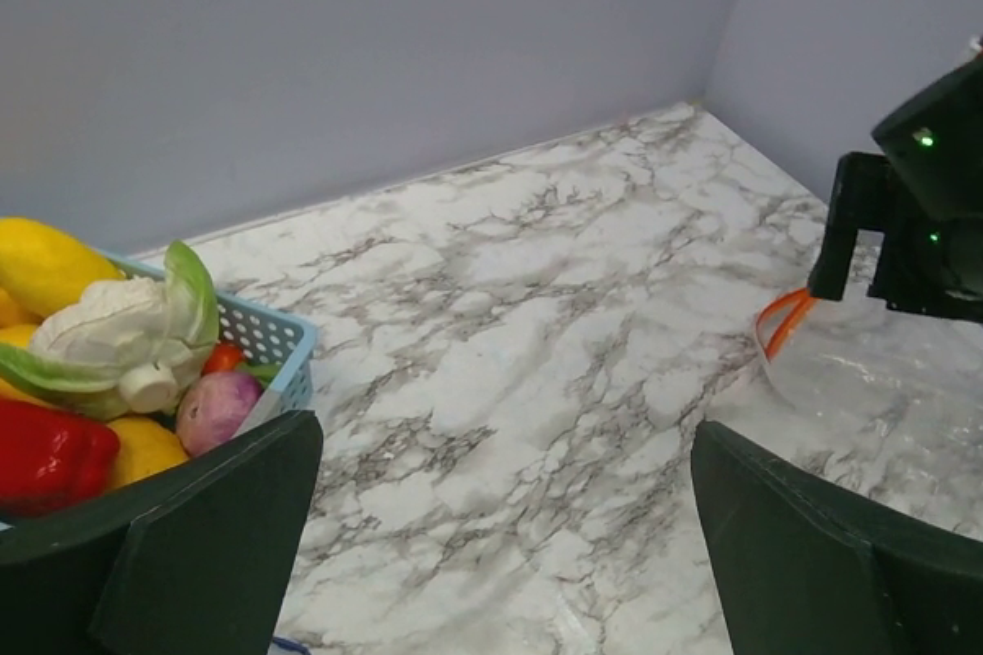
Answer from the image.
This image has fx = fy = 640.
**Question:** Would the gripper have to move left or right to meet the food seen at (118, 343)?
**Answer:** left

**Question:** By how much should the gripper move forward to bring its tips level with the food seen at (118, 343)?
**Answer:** 18.5 centimetres

